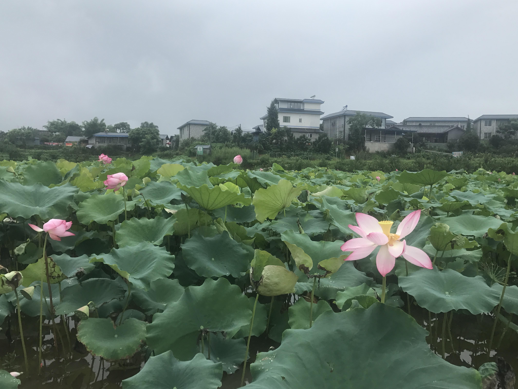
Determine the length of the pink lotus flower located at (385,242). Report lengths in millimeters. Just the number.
258
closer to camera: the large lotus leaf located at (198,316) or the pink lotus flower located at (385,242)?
pink lotus flower
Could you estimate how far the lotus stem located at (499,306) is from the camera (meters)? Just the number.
2.012
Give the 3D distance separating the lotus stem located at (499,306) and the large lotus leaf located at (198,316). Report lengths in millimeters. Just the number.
1458
